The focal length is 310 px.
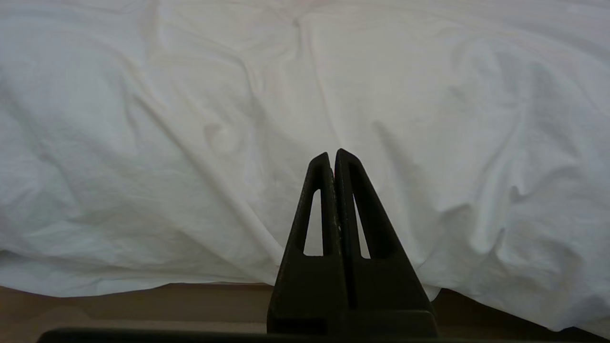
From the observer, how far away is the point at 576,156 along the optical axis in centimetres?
28.0

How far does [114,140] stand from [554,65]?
17.42 inches

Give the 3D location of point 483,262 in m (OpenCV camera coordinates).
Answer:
(0.186, 0.091, 0.322)

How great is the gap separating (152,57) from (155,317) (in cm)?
61.2

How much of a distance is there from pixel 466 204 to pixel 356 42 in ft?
0.733

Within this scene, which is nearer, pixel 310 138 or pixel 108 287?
pixel 310 138

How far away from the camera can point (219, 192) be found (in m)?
0.300

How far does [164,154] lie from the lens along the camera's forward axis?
302 millimetres

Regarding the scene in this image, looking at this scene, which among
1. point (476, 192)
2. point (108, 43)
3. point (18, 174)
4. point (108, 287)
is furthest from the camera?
point (108, 287)

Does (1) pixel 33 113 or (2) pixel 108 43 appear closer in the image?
(1) pixel 33 113

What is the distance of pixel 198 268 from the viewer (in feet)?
1.278

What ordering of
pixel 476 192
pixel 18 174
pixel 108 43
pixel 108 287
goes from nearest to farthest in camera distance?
pixel 476 192 → pixel 18 174 → pixel 108 43 → pixel 108 287

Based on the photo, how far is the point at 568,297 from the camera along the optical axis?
0.293 m

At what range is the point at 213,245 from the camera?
334 mm

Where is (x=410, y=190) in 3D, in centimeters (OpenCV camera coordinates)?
(10.1, 1.4, 29.9)

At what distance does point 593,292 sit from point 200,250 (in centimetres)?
38.6

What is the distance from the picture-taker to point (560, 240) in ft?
0.928

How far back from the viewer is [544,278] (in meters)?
0.303

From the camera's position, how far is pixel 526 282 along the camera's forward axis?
316 millimetres

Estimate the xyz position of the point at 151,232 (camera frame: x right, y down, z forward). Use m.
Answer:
(-0.167, 0.062, 0.336)

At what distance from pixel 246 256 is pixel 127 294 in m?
0.463

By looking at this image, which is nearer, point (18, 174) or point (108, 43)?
point (18, 174)

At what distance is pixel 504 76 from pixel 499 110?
3.9 centimetres
